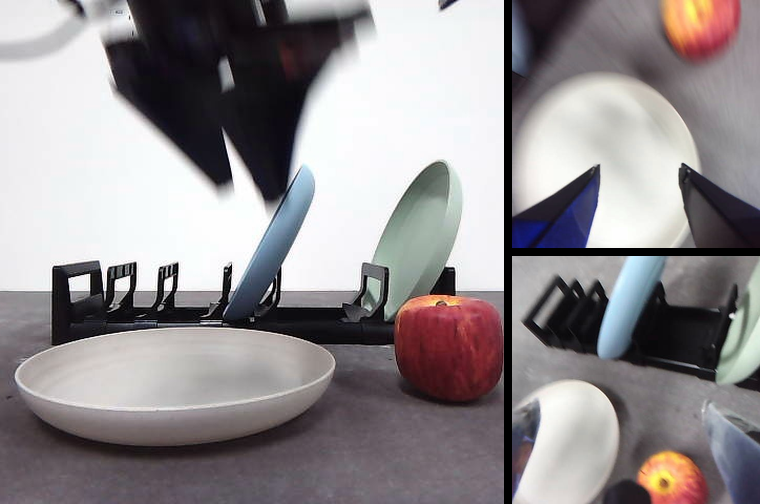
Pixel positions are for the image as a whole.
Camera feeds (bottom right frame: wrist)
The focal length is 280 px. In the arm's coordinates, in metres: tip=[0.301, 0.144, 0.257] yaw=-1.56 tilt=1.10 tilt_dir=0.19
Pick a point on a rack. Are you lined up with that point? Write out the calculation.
Rack: pixel (686, 339)
Going straight down, the gripper lands at: (684, 498)
Error right in the picture ≈ 0.027 m
Error up in the picture ≈ 0.231 m
Picture right, in the arm's axes = (cos(yaw), sin(yaw)) = (cos(-1.56), sin(-1.56)) = (0.011, -1.000)
Picture up, in the arm's axes = (-sin(yaw), cos(yaw)) = (1.000, 0.011)
Move = error right × picture right + error up × picture up = 0.027 × (0.011, -1.000) + 0.231 × (1.000, 0.011) = (0.231, -0.024) m
Goal = tip + move = (0.301, 0.144) + (0.231, -0.024) = (0.532, 0.120) m
Distance to move = √(0.231² + (-0.024)²) = 0.232 m
Lined up (within 0.02 m)? 0.232 ≥ 0.02, so no
